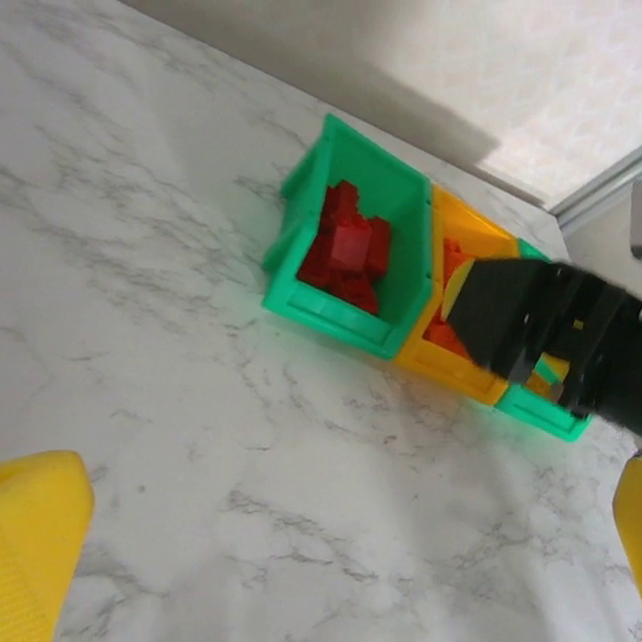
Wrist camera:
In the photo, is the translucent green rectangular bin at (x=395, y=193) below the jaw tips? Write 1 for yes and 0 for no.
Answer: 0.
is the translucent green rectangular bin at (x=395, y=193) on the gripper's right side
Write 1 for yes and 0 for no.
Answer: 1
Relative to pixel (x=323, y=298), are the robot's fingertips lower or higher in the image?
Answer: Lower.
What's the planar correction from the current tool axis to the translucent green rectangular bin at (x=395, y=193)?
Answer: Right: 3.7 centimeters, then down: 7.1 centimeters.
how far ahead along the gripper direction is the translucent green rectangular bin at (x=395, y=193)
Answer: Roughly 43.2 centimeters.
